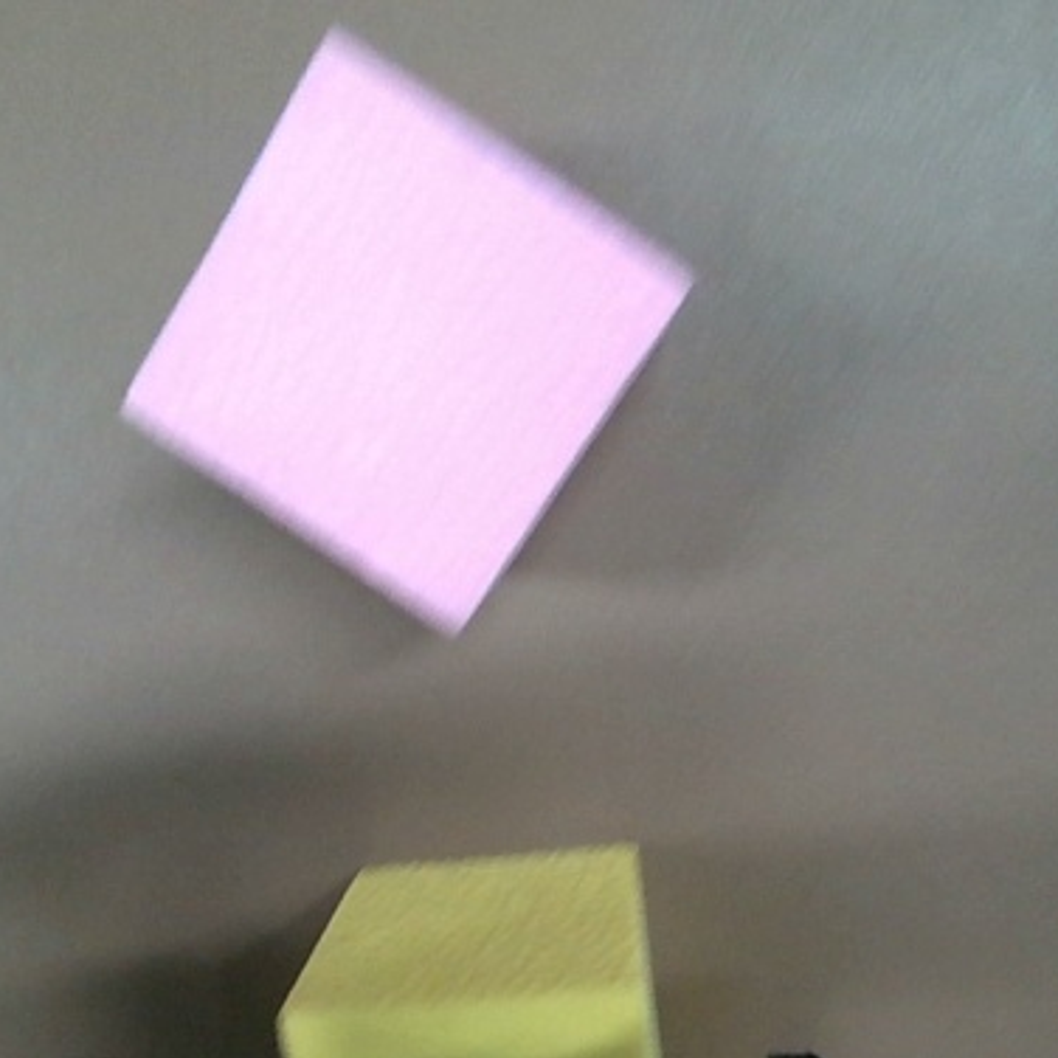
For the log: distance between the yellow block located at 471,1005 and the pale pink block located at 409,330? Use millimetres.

Roughly 99 millimetres.

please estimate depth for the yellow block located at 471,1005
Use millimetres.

Roughly 164 millimetres.

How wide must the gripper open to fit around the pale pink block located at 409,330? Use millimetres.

Roughly 59 millimetres.

